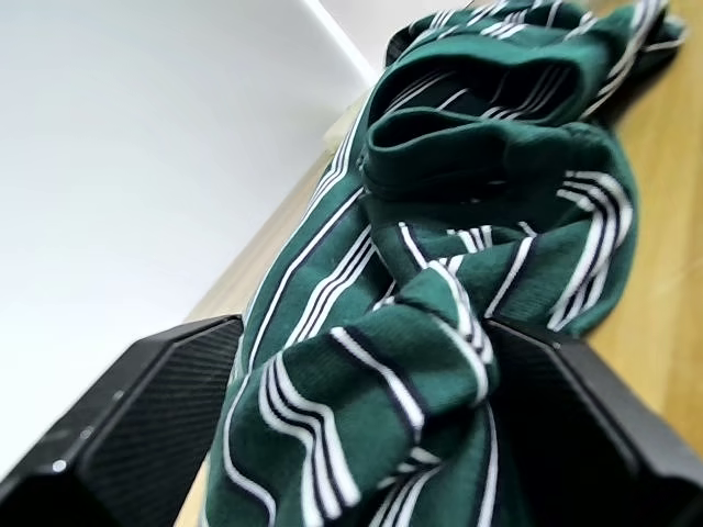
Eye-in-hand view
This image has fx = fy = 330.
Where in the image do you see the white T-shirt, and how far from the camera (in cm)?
not in frame
From the viewpoint of this shot, is point (33,374) under 30cm away?
no
What depth does the camera see point (138,345) at?
around 6.7cm
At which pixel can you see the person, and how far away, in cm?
not found
Do you think point (573,172) or the T-shirt at pixel (438,275) is closer to the camera?
the T-shirt at pixel (438,275)
